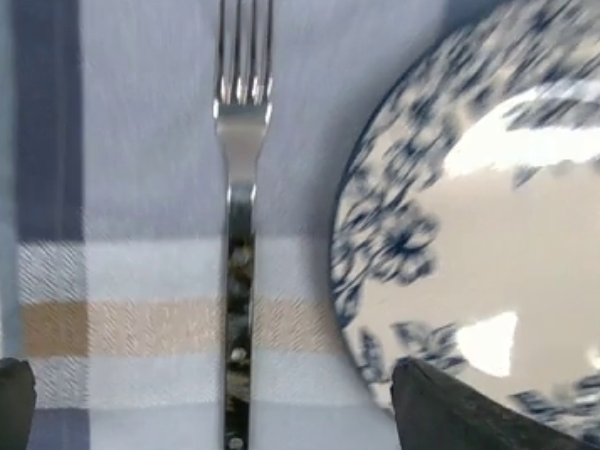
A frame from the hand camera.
How far does the camera sit from the spot at pixel (298, 190) (cm)?
Approx. 29.5 cm

Give a pixel on the fork, and its distance along the optical axis in cm.
(237, 306), 29.6 cm

Which one is deeper in the image, the spot at pixel (501, 430) or the spot at pixel (157, 277)?
The spot at pixel (157, 277)

